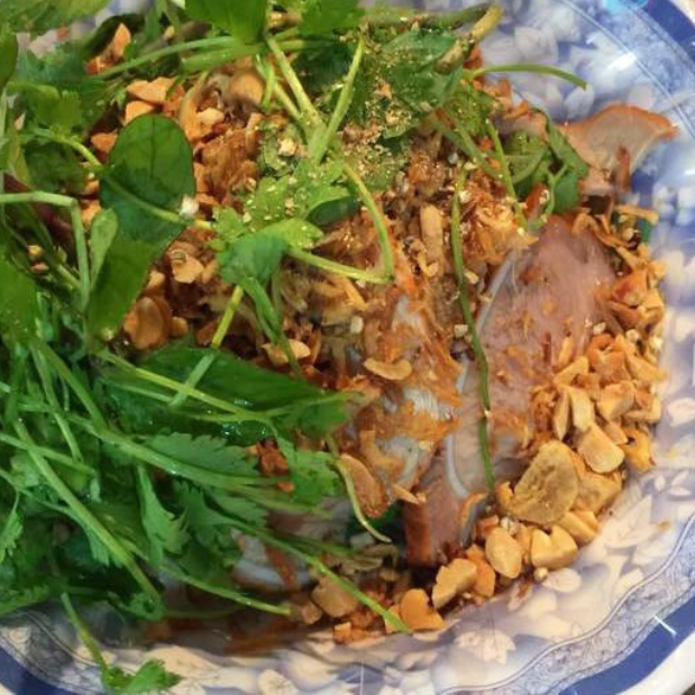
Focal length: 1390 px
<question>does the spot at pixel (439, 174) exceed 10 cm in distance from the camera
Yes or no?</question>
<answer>yes</answer>
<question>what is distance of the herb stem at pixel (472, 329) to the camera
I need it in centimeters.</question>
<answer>Roughly 27.0 cm.</answer>
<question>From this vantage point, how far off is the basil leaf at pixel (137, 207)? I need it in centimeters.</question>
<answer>I'd say 24.2 cm.</answer>
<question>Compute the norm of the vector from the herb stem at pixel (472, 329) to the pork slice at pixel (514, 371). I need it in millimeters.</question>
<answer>Looks like 17 mm.</answer>
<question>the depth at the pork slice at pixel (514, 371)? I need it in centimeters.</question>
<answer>It's 28.0 cm away.</answer>
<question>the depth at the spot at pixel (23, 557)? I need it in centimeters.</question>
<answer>The camera is 24.7 cm from the spot at pixel (23, 557).</answer>
